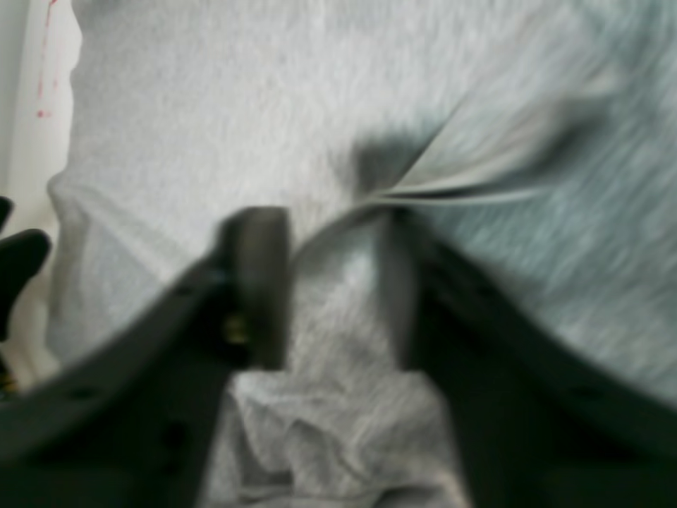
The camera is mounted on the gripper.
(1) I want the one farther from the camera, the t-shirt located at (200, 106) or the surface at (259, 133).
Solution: t-shirt located at (200, 106)
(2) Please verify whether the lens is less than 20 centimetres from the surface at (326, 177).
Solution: Yes
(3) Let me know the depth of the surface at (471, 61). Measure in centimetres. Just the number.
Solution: 13.3
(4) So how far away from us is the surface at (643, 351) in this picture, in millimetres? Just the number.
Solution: 100
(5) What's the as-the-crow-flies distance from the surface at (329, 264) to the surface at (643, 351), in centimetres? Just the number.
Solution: 9.6
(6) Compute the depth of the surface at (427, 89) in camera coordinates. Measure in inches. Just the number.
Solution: 5.6
